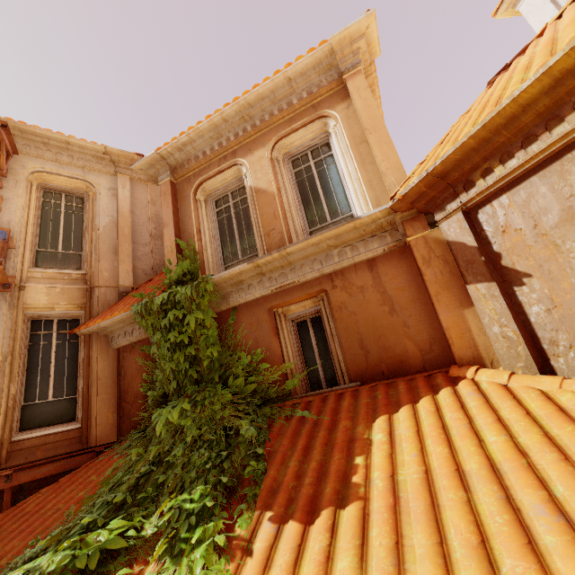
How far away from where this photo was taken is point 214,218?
7.32 metres

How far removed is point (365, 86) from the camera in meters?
5.67

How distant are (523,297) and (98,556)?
547 centimetres

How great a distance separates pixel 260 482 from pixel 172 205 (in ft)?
20.9

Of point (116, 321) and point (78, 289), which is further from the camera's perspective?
point (78, 289)

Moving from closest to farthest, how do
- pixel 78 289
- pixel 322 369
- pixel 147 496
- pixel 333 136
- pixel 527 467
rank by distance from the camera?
pixel 527 467
pixel 147 496
pixel 322 369
pixel 333 136
pixel 78 289

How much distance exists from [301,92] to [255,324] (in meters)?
5.16

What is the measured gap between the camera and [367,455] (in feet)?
10.2

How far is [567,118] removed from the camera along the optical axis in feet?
9.70

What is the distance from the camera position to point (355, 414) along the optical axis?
4000mm

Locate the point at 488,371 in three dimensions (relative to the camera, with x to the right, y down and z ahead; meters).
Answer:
(2.56, 1.07, 3.67)

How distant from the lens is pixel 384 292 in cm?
491

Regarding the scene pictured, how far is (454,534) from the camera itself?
2.04 meters

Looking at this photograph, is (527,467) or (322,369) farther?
(322,369)

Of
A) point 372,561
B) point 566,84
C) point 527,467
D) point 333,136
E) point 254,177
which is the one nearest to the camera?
point 372,561

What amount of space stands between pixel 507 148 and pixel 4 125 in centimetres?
963

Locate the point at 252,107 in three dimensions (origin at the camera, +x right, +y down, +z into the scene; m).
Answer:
(-0.82, -4.16, 6.64)

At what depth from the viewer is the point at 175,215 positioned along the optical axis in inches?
284

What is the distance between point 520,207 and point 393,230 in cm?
175

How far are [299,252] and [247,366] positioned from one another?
242 centimetres

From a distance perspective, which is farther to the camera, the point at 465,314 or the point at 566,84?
the point at 465,314

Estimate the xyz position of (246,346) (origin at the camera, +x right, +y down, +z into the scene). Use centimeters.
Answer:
(-82, 118, 579)

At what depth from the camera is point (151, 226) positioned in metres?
9.21
